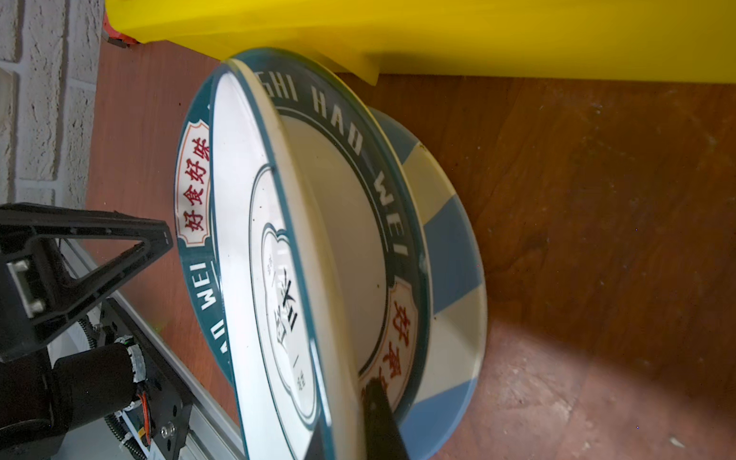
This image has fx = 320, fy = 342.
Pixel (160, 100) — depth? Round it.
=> 13 inches
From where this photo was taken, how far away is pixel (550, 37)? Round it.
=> 4 inches
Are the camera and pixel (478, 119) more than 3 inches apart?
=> yes
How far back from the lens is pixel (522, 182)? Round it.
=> 6 inches
